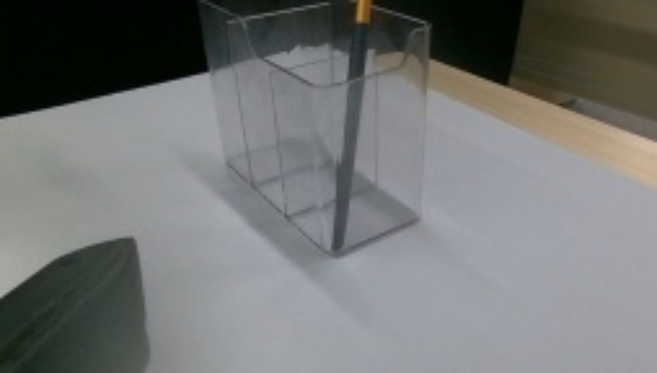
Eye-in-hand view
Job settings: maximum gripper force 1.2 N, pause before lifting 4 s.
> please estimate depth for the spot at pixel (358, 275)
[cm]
25.4
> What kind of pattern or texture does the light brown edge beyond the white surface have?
Wood grain
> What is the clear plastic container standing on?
A white tabletop
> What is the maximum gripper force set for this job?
The maximum gripper force is 1.2 N.
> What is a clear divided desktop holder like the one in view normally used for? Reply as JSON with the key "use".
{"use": "holding pens, pencils and other small items"}
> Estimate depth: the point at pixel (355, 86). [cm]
23.3
